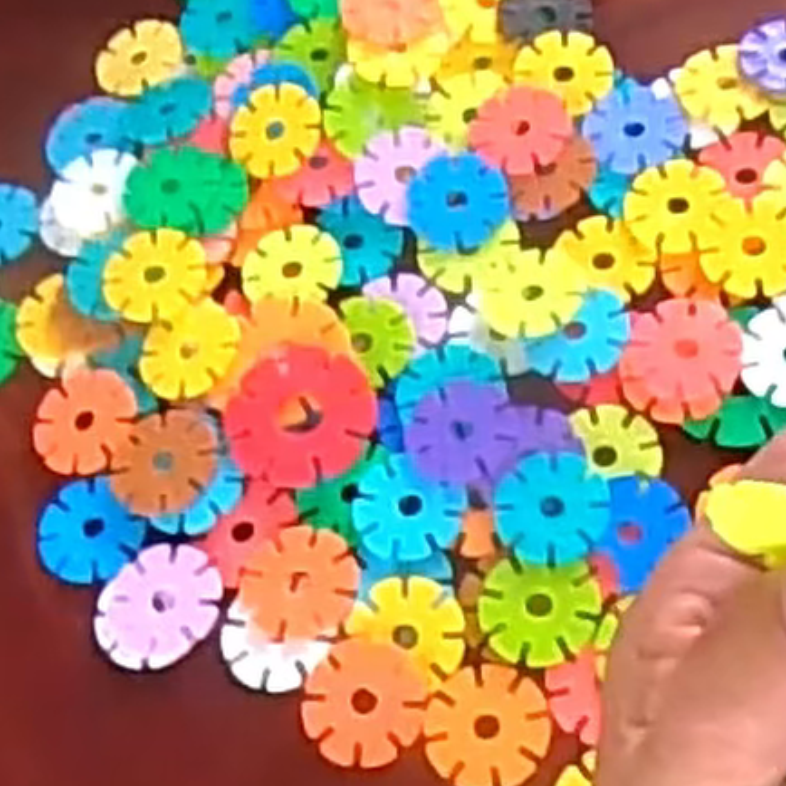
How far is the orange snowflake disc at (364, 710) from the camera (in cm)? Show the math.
Edge pixels: (362, 637), (362, 769)
Actual size ≈ 3.4 cm
Size in pixels = 769 − 637 = 132 px
Focal length ≈ 1370 px
Distance = focal length × actual size / size in pixels = 1370 × 3.4 / 132 = 35.3 cm
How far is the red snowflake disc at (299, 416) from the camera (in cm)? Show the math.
Edge pixels: (221, 416), (376, 416)
Actual size ≈ 4.5 cm
Size in pixels = 376 − 221 = 155 px
Distance = focal length × actual size / size in pixels = 1370 × 4.5 / 155 = 39.8 cm
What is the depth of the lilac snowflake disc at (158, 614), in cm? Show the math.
Edge pixels: (93, 615), (220, 615)
Actual size ≈ 3.5 cm
Size in pixels = 220 − 93 = 127 px
Distance = focal length × actual size / size in pixels = 1370 × 3.5 / 127 = 37.8 cm
